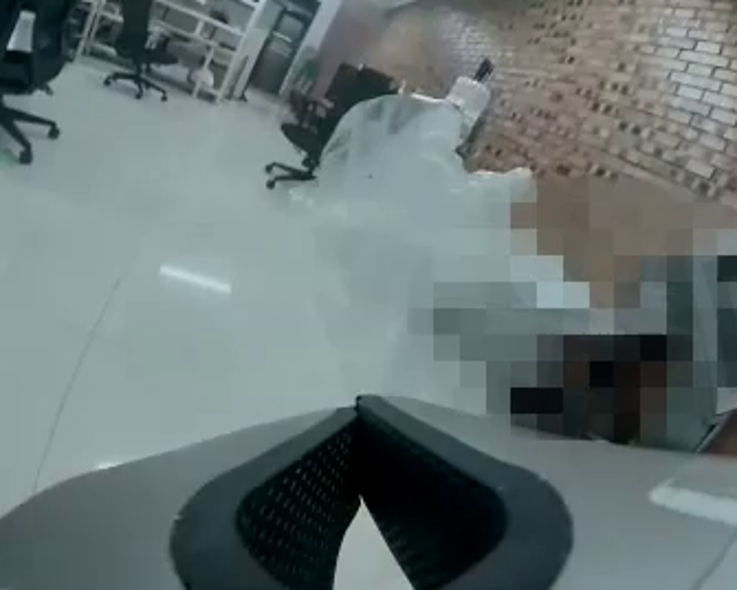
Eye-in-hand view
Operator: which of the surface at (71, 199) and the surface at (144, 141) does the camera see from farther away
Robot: surface at (144, 141)
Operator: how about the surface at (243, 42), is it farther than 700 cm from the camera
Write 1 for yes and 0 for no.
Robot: 0
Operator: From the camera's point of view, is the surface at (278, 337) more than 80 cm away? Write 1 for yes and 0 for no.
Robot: 1
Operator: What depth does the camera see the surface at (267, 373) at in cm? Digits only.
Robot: 99.0
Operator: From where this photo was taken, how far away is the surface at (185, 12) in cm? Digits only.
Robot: 258.2
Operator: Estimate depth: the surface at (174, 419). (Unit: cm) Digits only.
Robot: 71.6
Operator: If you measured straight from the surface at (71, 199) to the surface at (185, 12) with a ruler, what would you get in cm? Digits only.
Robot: 335.0
